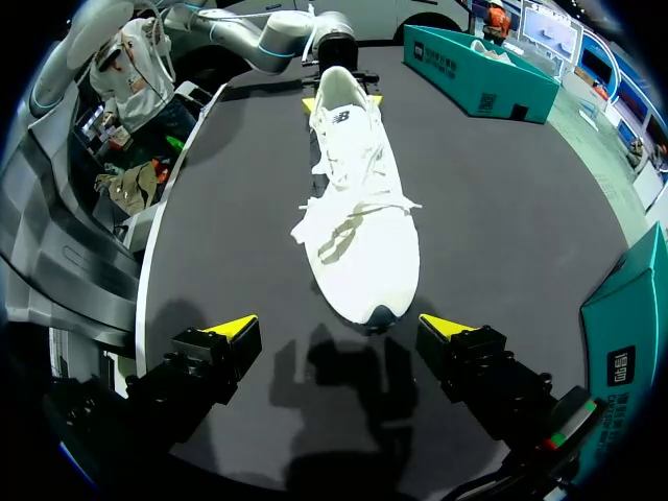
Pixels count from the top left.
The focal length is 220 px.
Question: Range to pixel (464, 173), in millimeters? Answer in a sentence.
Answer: Seen from the camera, pixel (464, 173) lies at a depth of 268 millimeters.

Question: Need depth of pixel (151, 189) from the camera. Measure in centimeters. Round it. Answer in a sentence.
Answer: Pixel (151, 189) appears at a camera distance of 105 centimeters.

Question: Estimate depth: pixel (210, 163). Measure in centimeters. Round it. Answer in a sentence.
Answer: The estimated depth of pixel (210, 163) from the camera is 36 centimeters.

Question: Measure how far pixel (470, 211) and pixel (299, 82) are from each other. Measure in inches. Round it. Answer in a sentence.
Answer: Between pixel (470, 211) and pixel (299, 82), the distance is 21 inches.

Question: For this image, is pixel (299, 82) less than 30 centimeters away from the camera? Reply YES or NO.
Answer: NO.

